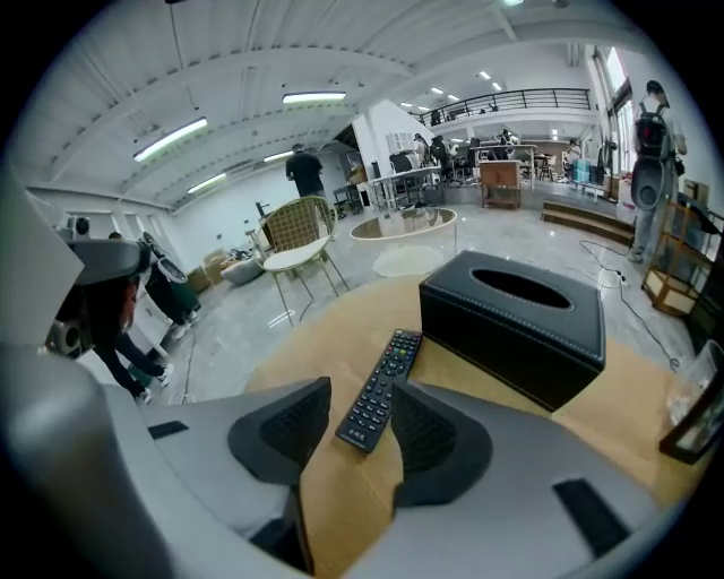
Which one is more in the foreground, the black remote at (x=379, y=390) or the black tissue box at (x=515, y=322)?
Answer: black tissue box
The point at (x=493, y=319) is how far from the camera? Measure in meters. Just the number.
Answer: 0.139
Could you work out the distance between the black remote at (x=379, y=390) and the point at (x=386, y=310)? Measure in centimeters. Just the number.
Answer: 16.7
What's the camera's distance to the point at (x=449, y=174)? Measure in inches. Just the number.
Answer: 127.5
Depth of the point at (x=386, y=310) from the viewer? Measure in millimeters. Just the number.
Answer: 330
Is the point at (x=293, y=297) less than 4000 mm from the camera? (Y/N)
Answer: Y.
